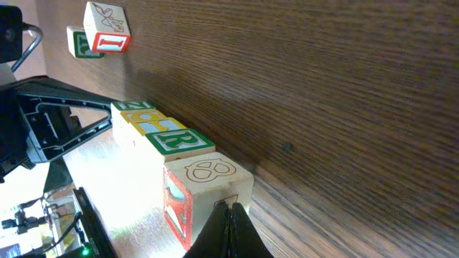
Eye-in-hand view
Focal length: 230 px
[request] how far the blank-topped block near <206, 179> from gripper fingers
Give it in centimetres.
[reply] approx 1.6 centimetres
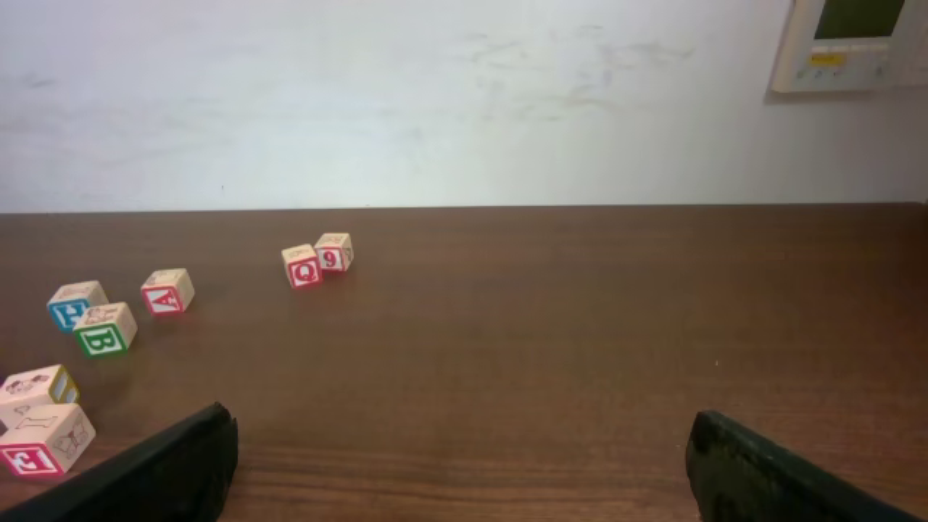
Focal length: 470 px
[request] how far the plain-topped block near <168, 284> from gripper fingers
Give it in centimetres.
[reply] approx 41.6 centimetres
